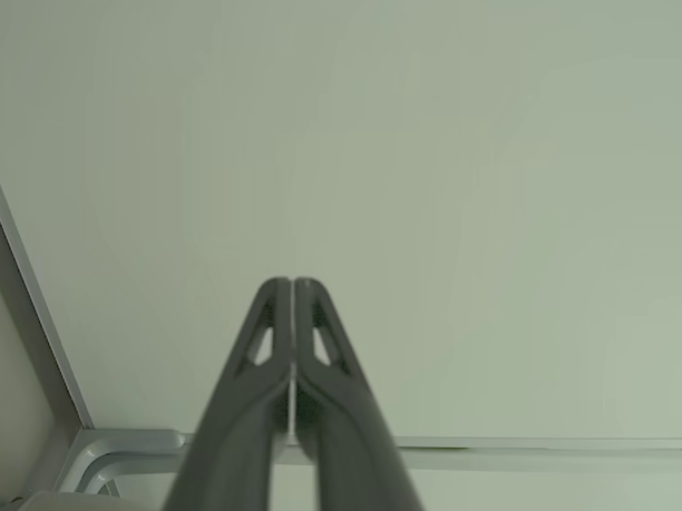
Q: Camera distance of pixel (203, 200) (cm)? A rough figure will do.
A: Approx. 66 cm
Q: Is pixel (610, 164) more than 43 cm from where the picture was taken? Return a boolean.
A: True
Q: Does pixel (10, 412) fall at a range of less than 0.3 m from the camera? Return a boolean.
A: False
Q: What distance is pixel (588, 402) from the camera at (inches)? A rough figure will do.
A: Approx. 33 in
